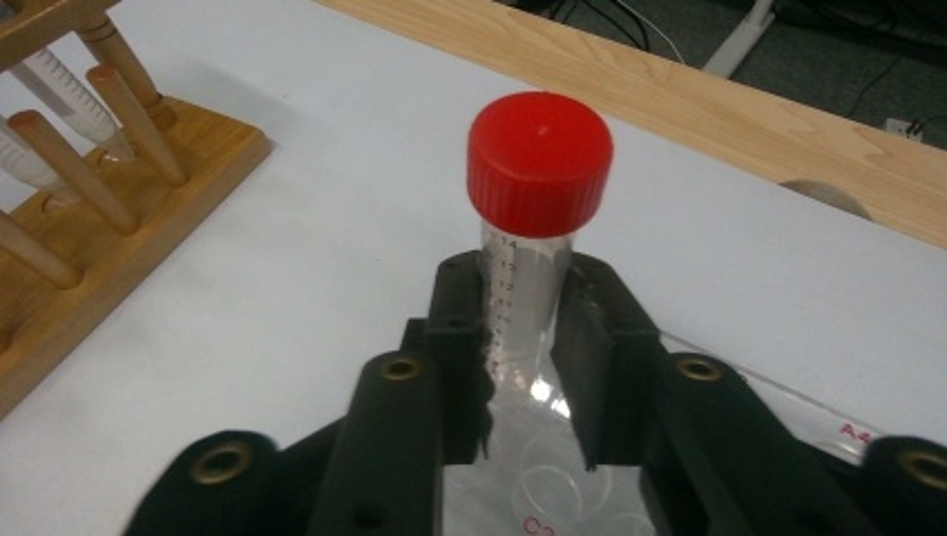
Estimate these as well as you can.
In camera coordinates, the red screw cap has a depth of 5.7 cm.
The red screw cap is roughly 1.7 cm across.
